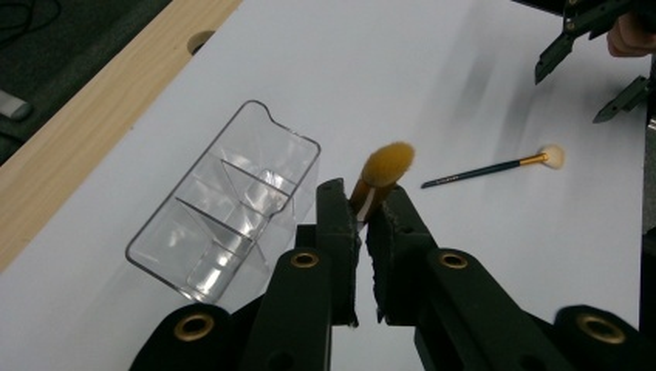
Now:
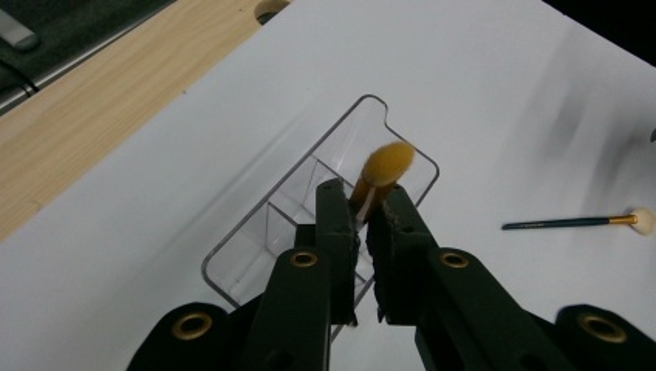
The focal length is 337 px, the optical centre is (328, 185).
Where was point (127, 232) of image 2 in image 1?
[98, 248]
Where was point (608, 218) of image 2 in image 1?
[519, 161]
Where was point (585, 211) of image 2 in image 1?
[498, 157]
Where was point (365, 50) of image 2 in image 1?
[284, 58]
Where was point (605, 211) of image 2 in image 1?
[518, 154]
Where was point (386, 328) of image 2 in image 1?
hidden
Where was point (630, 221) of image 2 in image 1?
[541, 159]
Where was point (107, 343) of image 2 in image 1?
[93, 337]
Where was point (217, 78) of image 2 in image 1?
[158, 109]
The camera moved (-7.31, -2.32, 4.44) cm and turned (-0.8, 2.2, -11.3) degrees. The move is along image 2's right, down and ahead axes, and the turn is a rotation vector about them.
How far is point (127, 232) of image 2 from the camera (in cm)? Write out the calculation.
Same point in image 1: (98, 248)
Lens distortion: small
Corrected for the turn = (98, 248) rotated by (0.8, -2.2, 11.3) degrees = (71, 196)
Shift in x = 71 − 127 = -56 px
Pixels from centre = 71 − 328 = -257 px
Depth = (focal length × move right − pixels from centre × move ahead) ÷ shift = (337 × (-7.31) − (-257) × 4.44) ÷ (-56) = (-2463.47 − (-1141.08)) ÷ (-56) = -1322.39 ÷ (-56) = 23.6 cm
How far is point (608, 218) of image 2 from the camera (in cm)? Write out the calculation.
Same point in image 1: (519, 161)
Lens distortion: small
Corrected for the turn = (519, 161) rotated by (0.8, -2.2, 11.3) degrees = (504, 193)
Shift in x = 504 − 608 = -104 px
Pixels from centre = 504 − 328 = 176 px
Depth = (focal length × move right − pixels from centre × move ahead) ÷ shift = (337 × (-7.31) − 176 × 4.44) ÷ (-104) = (-2463.47 − 781.44) ÷ (-104) = -3244.91 ÷ (-104) = 31.2 cm
